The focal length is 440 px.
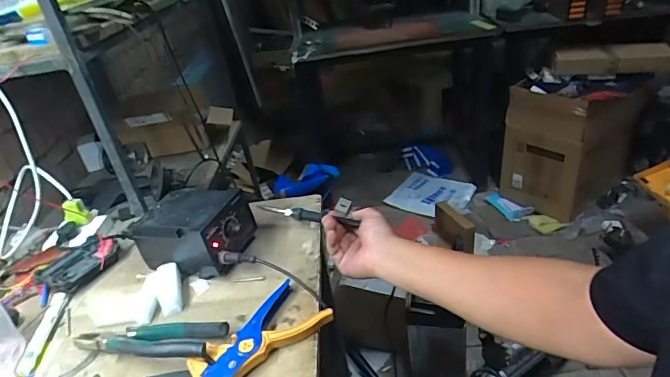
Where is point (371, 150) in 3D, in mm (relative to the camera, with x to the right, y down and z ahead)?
(189, -198, 2327)

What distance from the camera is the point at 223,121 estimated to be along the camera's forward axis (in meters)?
1.385

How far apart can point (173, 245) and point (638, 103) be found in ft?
5.330

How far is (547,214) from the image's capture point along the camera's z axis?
1735 mm

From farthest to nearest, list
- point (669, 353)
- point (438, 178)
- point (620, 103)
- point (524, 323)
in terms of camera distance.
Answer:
point (438, 178) → point (620, 103) → point (524, 323) → point (669, 353)

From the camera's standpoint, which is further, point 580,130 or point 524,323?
point 580,130

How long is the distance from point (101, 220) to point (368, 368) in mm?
848

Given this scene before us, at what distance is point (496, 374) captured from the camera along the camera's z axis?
1.046 meters

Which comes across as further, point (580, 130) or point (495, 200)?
point (495, 200)

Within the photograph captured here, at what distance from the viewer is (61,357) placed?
0.558 metres

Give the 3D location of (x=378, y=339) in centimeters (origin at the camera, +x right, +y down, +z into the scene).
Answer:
(12.6, 44.0, 129.9)

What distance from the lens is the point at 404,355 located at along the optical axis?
51.08 inches

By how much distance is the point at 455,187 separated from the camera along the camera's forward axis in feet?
6.337

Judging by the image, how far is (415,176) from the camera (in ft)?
6.903

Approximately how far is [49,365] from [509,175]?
165.2 centimetres

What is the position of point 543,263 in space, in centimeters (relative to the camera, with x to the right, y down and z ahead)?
(22.9, 8.2, 49.1)

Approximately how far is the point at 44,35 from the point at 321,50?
3.600 ft

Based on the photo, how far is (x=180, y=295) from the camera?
61.5 centimetres

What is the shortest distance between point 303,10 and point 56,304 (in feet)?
6.350

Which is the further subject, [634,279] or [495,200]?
[495,200]

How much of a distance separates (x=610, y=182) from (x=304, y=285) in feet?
5.384

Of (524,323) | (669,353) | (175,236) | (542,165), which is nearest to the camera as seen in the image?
(669,353)

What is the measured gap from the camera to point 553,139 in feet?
5.193
